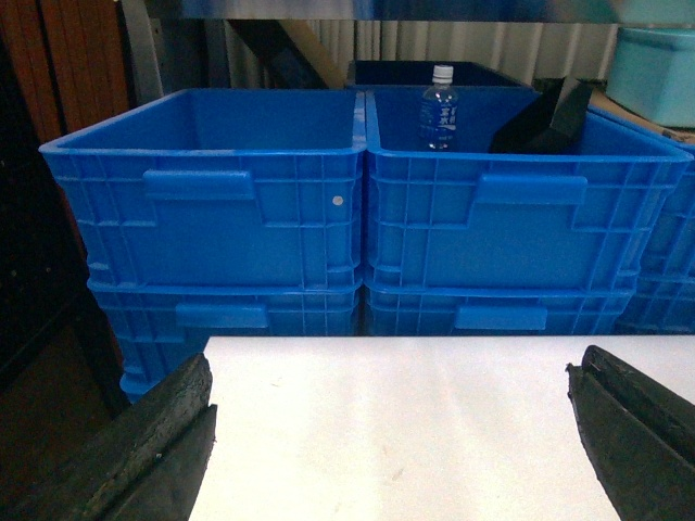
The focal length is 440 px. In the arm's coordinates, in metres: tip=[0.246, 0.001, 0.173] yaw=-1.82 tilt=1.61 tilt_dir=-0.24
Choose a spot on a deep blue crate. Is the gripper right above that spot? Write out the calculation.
Deep blue crate: at (206, 187)
Spot straight below the gripper: below the image
Error right in the image ≈ -0.150 m
Error up in the image ≈ 0.321 m
Image right, in the arm's axes = (cos(yaw), sin(yaw)) = (cos(-1.82), sin(-1.82)) = (-0.247, -0.969)
Image up, in the arm's axes = (-sin(yaw), cos(yaw)) = (0.969, -0.247)
Move = error right × image right + error up × image up = -0.150 × (-0.247, -0.969) + 0.321 × (0.969, -0.247) = (0.348, 0.066) m
Target = tip + move = (0.246, 0.001) + (0.348, 0.066) = (0.594, 0.067) m
Length of the move = √(0.348² + 0.066²) = 0.354 m
Lined up (within 0.02 m)? 0.354 ≥ 0.02, so no
